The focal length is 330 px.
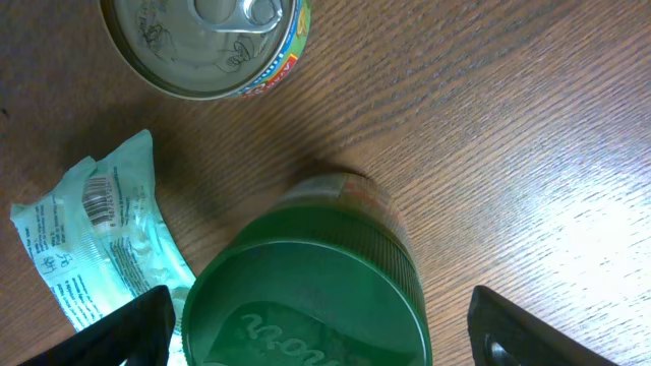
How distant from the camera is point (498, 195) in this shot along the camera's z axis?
14.7cm

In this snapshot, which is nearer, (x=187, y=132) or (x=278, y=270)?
(x=278, y=270)

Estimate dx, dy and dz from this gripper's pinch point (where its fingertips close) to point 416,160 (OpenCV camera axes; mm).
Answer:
(43, -45, 55)

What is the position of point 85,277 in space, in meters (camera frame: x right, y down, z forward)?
(-0.102, 0.041, 0.140)

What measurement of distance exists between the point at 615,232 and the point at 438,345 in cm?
9.5

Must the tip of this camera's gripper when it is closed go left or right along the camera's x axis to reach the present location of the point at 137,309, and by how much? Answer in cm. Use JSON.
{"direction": "left", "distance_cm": 4.3}

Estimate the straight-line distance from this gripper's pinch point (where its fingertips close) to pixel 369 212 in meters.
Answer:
0.030

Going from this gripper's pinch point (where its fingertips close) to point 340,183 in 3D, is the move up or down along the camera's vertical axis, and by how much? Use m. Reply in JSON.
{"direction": "up", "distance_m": 0.034}

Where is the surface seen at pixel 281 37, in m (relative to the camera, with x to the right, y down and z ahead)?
(-0.015, -0.052, 0.117)

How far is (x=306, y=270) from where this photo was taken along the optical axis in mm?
78

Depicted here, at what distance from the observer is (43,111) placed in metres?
0.175

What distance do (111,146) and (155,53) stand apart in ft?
0.241

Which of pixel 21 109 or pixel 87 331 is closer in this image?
pixel 87 331

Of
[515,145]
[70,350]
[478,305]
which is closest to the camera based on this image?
[70,350]

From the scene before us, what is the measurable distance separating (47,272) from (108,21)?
0.109 metres

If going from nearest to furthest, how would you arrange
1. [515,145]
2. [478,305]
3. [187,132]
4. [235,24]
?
[478,305], [235,24], [515,145], [187,132]

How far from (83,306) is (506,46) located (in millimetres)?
210

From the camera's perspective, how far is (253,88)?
13.2 centimetres

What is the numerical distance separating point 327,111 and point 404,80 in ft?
0.119

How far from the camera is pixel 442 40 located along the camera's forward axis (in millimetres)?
137

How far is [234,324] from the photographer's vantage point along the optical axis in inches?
3.30

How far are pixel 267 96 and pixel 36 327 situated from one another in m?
0.215

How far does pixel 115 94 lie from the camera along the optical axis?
16.6 cm

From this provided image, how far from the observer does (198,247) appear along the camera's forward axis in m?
0.178

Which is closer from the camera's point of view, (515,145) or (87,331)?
(87,331)

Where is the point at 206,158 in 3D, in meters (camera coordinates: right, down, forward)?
(-0.058, -0.012, 0.166)

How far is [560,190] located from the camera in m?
0.142
